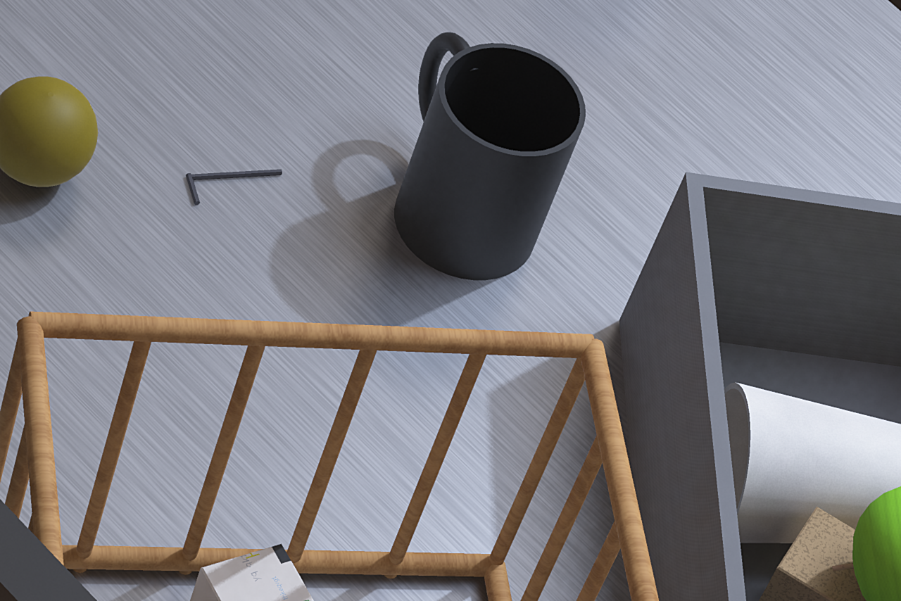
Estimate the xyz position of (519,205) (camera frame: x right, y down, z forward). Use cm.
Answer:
(3.5, -4.9, 172.3)

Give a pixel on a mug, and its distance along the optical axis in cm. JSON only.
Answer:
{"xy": [474, 181], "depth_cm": 170.9}

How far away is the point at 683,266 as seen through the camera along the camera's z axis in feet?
5.460

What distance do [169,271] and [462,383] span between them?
0.258 metres

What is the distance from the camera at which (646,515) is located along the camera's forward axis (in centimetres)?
167.0

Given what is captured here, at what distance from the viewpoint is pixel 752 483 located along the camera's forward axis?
1.633 m

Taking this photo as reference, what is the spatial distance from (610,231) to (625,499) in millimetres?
380

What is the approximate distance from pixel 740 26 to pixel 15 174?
463 mm

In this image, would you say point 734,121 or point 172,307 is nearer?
point 172,307

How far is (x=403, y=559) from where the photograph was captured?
5.323 feet

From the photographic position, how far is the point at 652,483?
1.668m

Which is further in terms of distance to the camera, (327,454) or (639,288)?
(639,288)

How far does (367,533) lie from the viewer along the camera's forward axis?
1644 mm

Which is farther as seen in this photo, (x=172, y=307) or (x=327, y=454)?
(x=172, y=307)

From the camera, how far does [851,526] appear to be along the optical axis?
65.33 inches

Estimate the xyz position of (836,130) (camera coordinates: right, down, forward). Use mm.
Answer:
(219, -97, 1905)

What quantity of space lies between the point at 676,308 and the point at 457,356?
12.7cm

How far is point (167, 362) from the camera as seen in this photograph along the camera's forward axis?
1.680 metres
